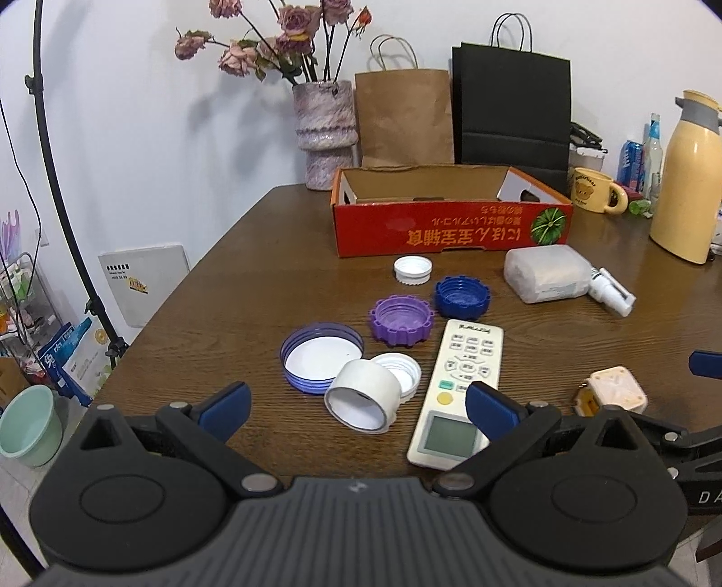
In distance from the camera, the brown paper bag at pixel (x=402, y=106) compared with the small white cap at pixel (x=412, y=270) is farther.
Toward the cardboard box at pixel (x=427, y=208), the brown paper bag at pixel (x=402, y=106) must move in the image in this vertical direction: down.
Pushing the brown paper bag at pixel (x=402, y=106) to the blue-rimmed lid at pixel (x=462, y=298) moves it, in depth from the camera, closer
